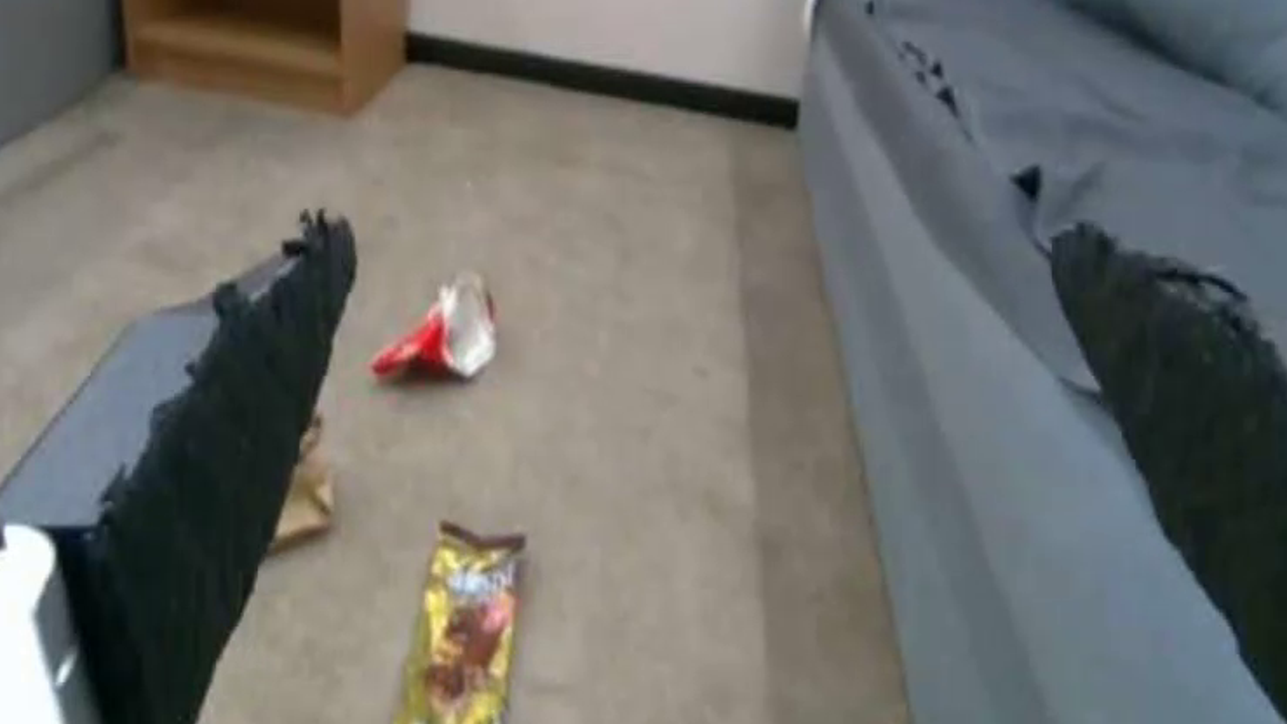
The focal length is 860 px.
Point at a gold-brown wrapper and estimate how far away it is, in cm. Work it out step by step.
Position in the image: (457, 674)
Opposite edges: (410, 649), (509, 673)
Span in pixels = sqrt((509 - 410)**2 + (673 - 649)**2) = 102 px
Physical span ~ 7.6 cm
Depth = focal length * physical span / span in pixels = 860 * 7.6 / 102 = 64.1 cm
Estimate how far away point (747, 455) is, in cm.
90.5
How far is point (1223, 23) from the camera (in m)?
0.987
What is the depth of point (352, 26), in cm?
147.4
